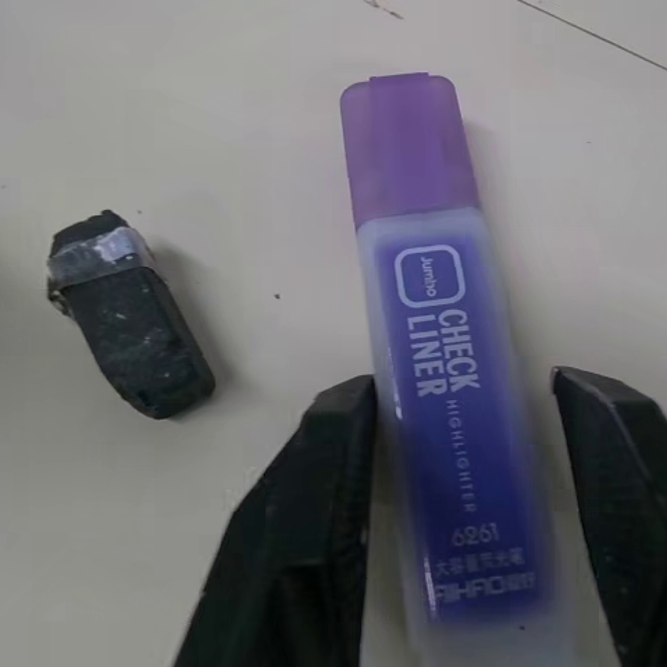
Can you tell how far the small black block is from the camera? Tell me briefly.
9.9 centimetres or so.
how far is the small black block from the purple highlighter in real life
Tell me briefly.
Best guess: 5.5 centimetres.
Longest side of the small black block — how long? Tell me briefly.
4.2 centimetres, roughly.
